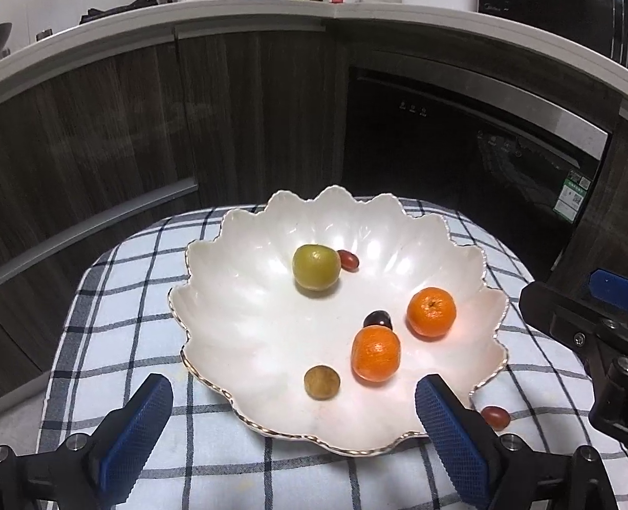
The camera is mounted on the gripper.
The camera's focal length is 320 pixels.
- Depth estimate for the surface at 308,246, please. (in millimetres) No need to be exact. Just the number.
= 298
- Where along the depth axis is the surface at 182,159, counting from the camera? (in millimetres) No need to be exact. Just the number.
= 604
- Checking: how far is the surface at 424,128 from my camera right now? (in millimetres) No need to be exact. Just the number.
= 596
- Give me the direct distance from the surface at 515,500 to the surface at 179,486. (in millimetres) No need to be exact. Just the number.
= 219
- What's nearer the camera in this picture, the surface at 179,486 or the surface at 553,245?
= surface at 179,486
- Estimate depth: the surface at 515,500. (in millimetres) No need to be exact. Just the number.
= 43
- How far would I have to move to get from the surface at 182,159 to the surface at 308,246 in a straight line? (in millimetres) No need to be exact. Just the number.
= 454
